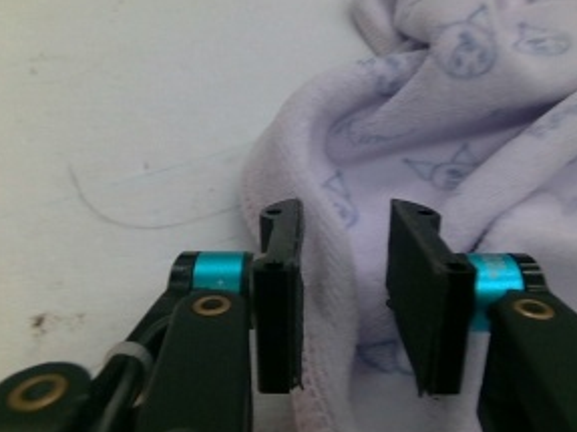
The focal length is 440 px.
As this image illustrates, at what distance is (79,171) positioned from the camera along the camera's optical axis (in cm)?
14.8

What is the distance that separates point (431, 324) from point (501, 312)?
0.012 meters

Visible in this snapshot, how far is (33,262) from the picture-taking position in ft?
0.414

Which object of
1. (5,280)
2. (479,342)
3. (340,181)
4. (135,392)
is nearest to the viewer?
(135,392)

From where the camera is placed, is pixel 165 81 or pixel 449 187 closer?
pixel 449 187

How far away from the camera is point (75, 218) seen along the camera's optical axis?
0.448ft

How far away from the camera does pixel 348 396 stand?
9.2 cm

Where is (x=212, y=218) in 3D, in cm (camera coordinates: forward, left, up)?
(14.0, 2.4, -0.1)

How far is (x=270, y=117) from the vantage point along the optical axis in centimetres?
17.1

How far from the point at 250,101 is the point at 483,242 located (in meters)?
0.103

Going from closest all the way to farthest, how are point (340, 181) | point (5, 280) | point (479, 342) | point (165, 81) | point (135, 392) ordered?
point (135, 392)
point (479, 342)
point (5, 280)
point (340, 181)
point (165, 81)

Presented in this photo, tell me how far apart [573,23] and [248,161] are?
0.482 feet

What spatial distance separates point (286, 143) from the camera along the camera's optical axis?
0.418 feet

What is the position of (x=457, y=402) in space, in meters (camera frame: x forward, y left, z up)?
(0.088, -0.035, -0.039)

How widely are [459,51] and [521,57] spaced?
0.028 meters

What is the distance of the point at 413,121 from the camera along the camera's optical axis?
6.05 inches

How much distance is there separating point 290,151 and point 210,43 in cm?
10.2

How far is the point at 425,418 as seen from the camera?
0.089 m

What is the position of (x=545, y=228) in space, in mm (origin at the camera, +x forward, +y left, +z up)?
(131, -79, -4)

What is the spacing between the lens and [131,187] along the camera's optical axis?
0.145 meters

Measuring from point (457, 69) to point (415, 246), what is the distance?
0.304 feet

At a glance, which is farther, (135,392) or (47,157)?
(47,157)
